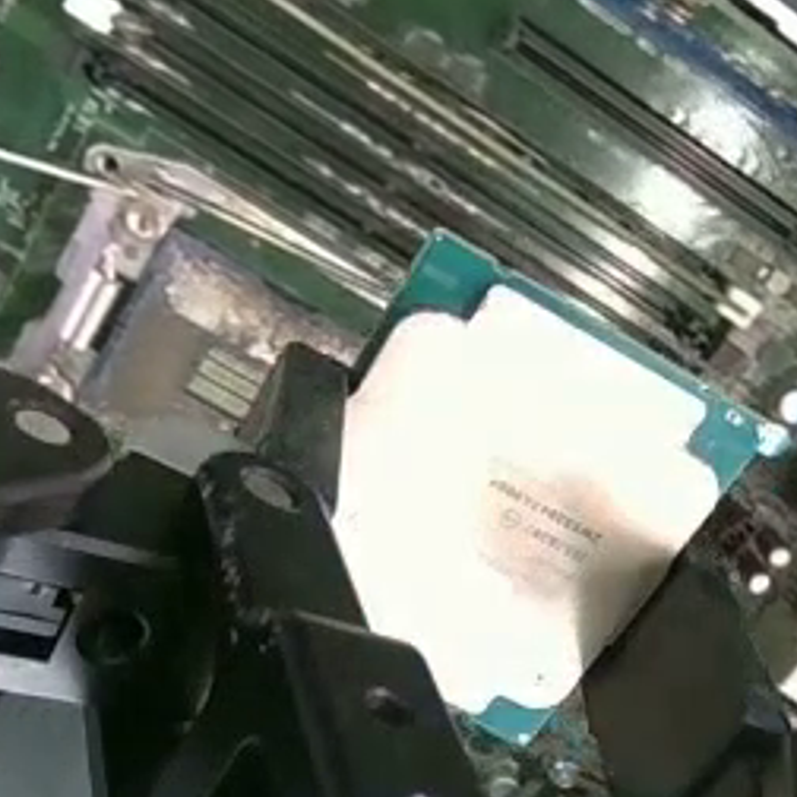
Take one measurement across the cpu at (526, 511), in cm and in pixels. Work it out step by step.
Physical span ≈ 4.3 cm
Endpoints: (348, 399), (650, 590)
Apparent span = sqrt((650 - 348)^2 + (590 - 399)^2) = 357 px
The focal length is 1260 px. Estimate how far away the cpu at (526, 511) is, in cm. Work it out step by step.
Depth = focal length * physical span / apparent span = 1260 * 4.3 / 357 = 15.2 cm
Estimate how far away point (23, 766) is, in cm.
29.3
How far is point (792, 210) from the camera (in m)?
0.274
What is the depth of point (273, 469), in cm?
11.7
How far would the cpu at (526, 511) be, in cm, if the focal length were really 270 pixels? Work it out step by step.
Depth = focal length * physical span / apparent span = 270 * 4.3 / 357 = 3.3 cm
